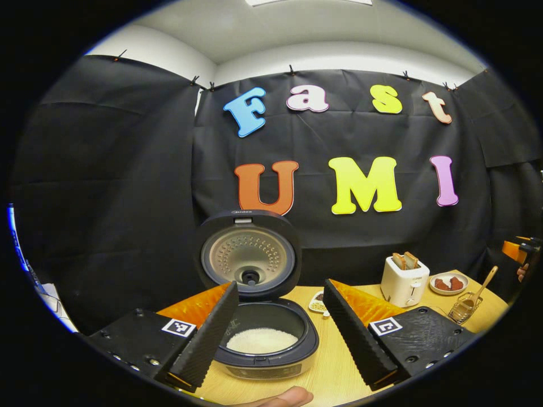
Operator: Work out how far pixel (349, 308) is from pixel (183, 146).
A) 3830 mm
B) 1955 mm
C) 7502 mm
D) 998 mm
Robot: D) 998 mm
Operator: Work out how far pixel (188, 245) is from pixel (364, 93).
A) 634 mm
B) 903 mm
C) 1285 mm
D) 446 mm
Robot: C) 1285 mm
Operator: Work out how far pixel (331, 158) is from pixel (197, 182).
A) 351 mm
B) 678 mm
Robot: B) 678 mm
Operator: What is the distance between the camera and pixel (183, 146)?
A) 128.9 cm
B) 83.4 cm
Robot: B) 83.4 cm
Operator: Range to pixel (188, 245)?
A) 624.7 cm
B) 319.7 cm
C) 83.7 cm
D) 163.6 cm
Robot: C) 83.7 cm
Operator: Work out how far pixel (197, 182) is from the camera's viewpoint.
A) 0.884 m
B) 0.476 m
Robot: A) 0.884 m
